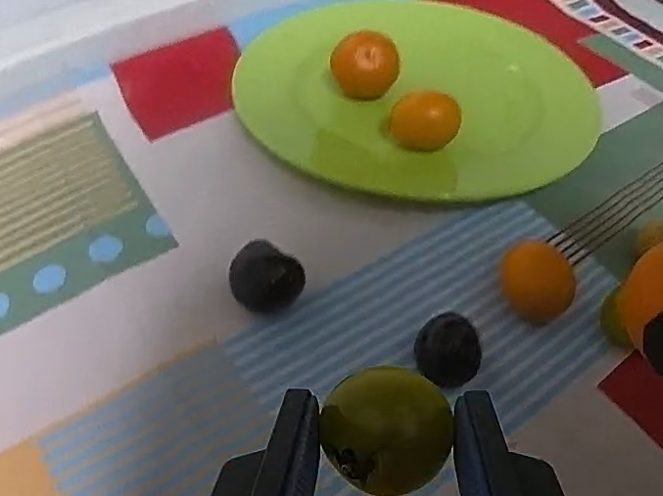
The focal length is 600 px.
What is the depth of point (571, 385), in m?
0.232
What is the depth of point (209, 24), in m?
0.375
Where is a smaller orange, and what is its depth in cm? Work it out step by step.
Position in the image: (422, 122)
Edge pixels: (387, 121), (460, 121)
Size in the image = 460 - 387 = 73 px
Real size: about 3.8 cm
Depth = focal length * real size / size in the image = 600 * 3.8 / 73 = 31.2 cm
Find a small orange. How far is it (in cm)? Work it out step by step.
Position in the image: (537, 273)
Edge pixels: (513, 244), (560, 314)
Size in the image = sqrt((560 - 513)^2 + (314 - 244)^2) = 84 px
Real size: about 3.5 cm
Depth = focal length * real size / size in the image = 600 * 3.5 / 84 = 25.0 cm
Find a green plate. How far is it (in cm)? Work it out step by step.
Position in the image: (531, 113)
Edge pixels: (233, 76), (600, 123)
Size in the image = sqrt((600 - 233)^2 + (123 - 76)^2) = 370 px
Real size: about 21.5 cm
Depth = focal length * real size / size in the image = 600 * 21.5 / 370 = 34.9 cm
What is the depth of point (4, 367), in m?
0.214
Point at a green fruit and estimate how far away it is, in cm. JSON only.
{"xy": [384, 419], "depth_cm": 11.4}
